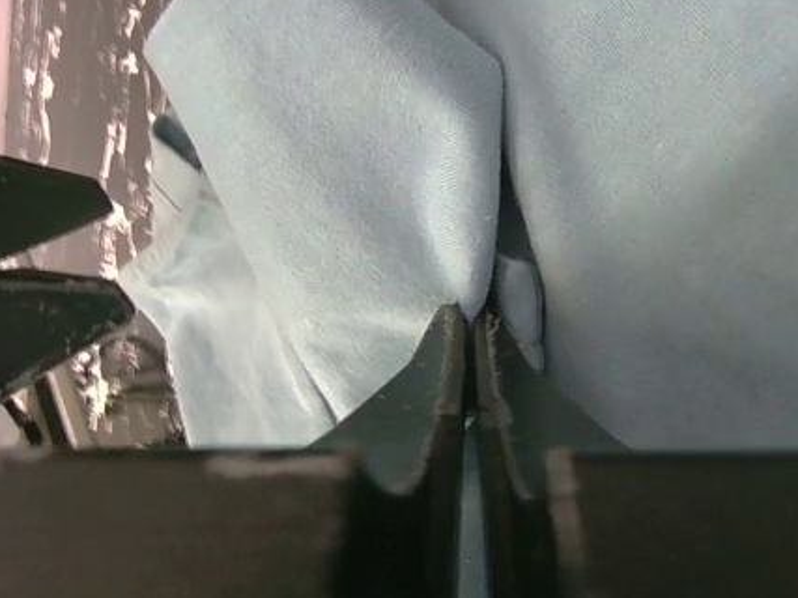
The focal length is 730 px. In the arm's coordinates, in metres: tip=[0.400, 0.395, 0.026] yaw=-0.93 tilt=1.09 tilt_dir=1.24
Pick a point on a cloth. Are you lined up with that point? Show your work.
Cloth: pixel (789, 99)
Spot straight below the gripper: (513, 316)
Offset right in the picture: about 0.060 m
Offset up in the picture: about 0.040 m
Picture right, in the arm's axes = (cos(yaw), sin(yaw)) = (cos(-0.93), sin(-0.93)) = (0.598, -0.802)
Picture up, in the arm's axes = (-sin(yaw), cos(yaw)) = (0.802, 0.598)
Move = offset right * picture right + offset up * picture up = 0.060 * (0.598, -0.802) + 0.040 * (0.802, 0.598) = (0.068, -0.024) m
Target = tip + move = (0.400, 0.395) + (0.068, -0.024) = (0.468, 0.371) m
Length of the move = sqrt(0.068^2 + (-0.024)^2) = 0.072 m
Lined up (within 0.02 m)? 0.072 >= 0.02, so no
